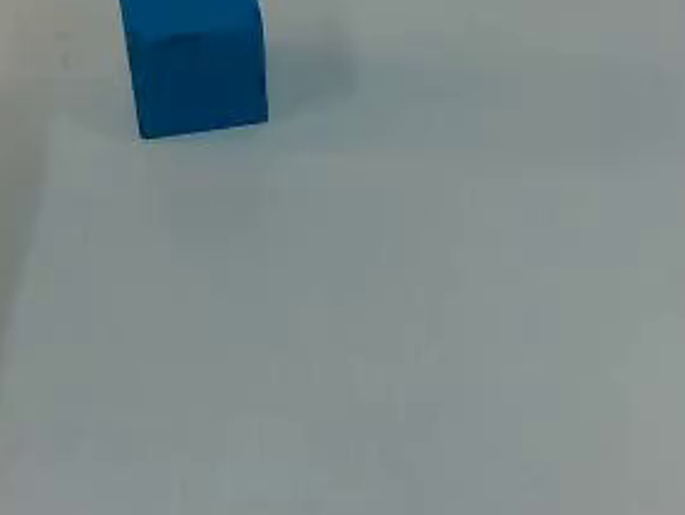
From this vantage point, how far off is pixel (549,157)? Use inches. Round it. 22 inches.
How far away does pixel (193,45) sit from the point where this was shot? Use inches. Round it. 21 inches.
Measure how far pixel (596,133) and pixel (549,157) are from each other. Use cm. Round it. 2 centimetres.
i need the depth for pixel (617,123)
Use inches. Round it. 22 inches.
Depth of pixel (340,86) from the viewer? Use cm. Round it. 59 centimetres.
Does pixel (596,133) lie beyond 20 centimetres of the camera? Yes.
